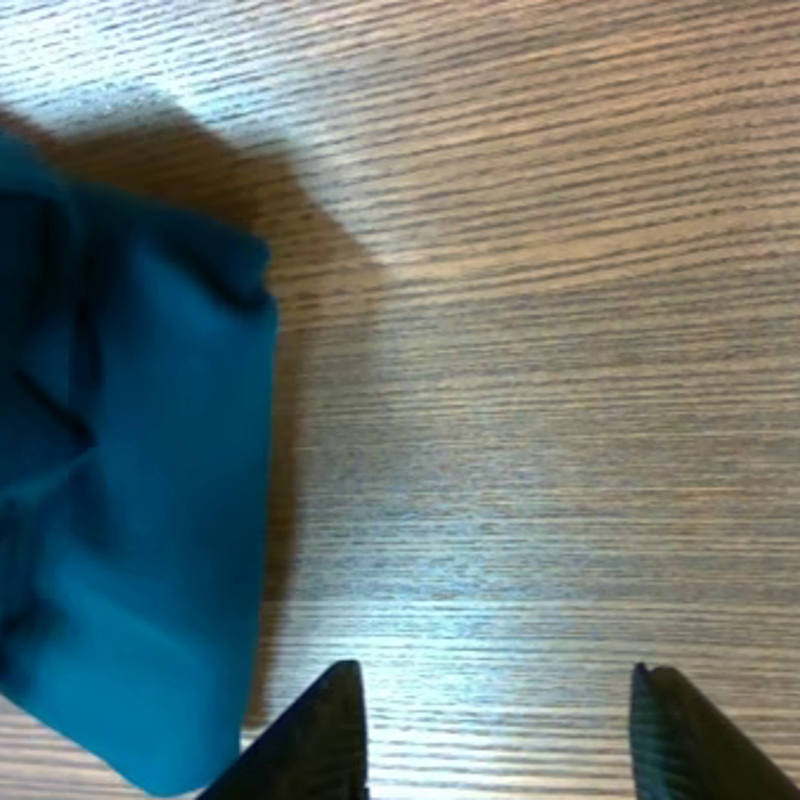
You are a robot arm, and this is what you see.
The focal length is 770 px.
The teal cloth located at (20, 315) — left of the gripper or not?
yes
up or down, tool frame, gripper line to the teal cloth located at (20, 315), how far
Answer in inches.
About 1.0 inches up.
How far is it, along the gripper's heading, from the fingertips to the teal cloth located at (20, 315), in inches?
Roughly 3.0 inches.
